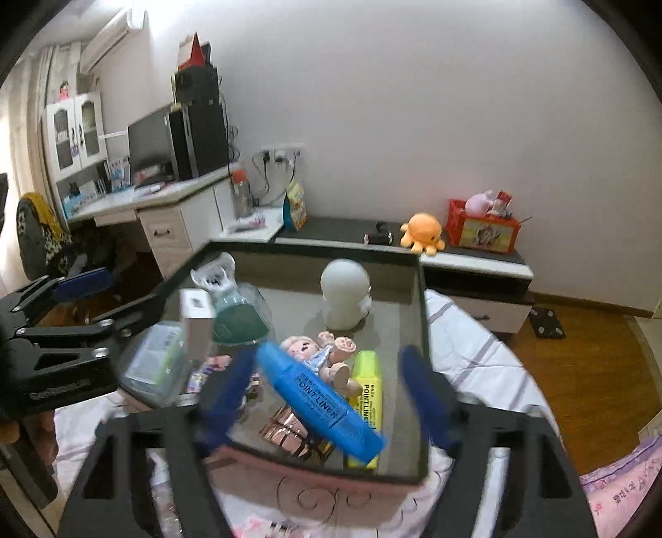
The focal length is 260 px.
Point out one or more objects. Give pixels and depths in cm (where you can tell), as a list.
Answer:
- doll (319, 356): 17.8 cm
- yellow highlighter (368, 397): 17.8 cm
- white USB charger (197, 315)
- blue Point Liner highlighter (321, 399): 11.6 cm
- dark storage box (422, 331): 19.6 cm

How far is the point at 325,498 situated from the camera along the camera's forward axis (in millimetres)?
129

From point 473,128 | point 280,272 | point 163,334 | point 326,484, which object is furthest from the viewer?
point 473,128

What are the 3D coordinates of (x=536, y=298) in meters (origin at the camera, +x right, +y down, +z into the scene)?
(1.330, 0.095, 1.203)

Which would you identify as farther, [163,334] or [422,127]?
[422,127]

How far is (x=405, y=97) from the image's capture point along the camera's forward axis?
867 mm

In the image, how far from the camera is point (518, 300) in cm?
87.1

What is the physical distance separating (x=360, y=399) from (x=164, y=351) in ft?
0.594

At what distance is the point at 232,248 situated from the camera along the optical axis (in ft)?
1.064

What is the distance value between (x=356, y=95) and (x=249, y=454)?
1.246 meters

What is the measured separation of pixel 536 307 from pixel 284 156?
170.0 centimetres

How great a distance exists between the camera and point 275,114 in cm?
104.0

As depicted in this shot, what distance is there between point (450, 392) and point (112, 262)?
6.438ft

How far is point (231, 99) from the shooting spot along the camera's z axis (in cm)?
101.7

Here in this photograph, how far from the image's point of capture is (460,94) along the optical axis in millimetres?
782

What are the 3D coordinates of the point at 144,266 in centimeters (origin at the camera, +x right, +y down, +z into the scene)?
(-157.4, -14.6, 181.4)

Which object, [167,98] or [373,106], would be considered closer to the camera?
[373,106]

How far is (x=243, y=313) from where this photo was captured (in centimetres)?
22.1
